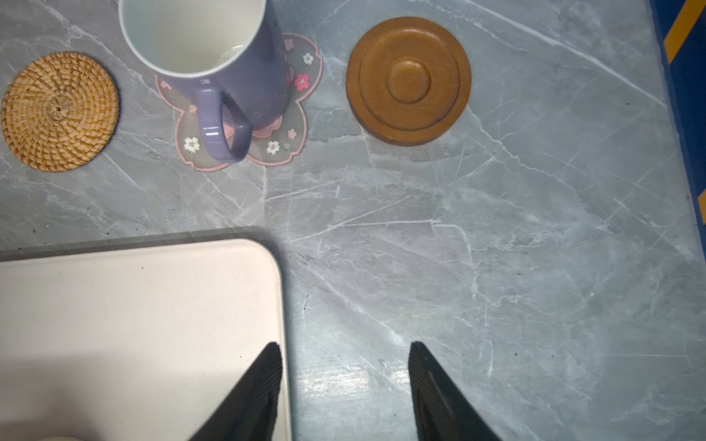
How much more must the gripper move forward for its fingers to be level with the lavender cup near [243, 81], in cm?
11.6 centimeters

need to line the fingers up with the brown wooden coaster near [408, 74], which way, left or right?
right

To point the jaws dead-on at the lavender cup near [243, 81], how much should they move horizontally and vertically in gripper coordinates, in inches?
left 2.4 inches, then up 3.4 inches

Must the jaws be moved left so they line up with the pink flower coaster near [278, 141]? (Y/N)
Y

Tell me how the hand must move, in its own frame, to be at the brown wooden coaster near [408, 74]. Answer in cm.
right 6.1 centimeters, then up 9.2 centimeters, then forward 19.1 centimeters

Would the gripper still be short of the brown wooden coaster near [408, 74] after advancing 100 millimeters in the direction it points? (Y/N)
Y

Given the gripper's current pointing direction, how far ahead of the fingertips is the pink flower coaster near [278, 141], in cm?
16.8 centimeters

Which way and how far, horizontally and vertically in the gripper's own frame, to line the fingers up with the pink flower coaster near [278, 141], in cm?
left 5.7 centimeters, then up 4.1 centimeters

